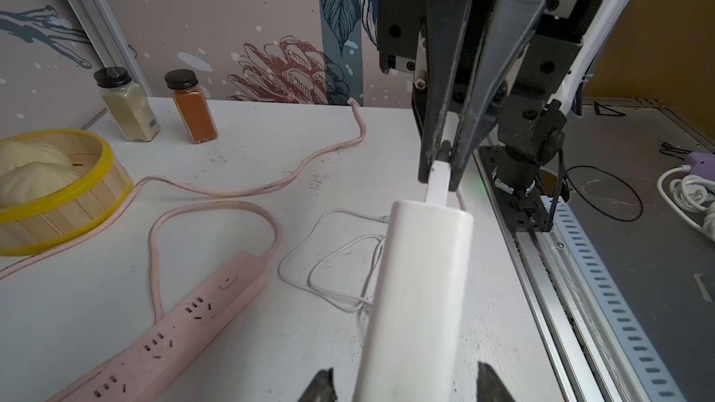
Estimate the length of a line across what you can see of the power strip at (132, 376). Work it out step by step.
Real span ~ 5.0 cm
Opposite edges: (115, 358), (153, 399)
Span in the image = sqrt((153 - 115)**2 + (399 - 358)**2) = 56 px
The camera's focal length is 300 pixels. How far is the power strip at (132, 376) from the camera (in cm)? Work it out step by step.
Distance from the camera = focal length * real span / span in the image = 300 * 5.0 / 56 = 26.8 cm
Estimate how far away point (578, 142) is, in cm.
64.6
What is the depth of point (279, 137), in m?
0.573
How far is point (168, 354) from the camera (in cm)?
28.4
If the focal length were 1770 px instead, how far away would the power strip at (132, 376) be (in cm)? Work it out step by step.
Distance from the camera = focal length * real span / span in the image = 1770 * 5.0 / 56 = 158.0 cm
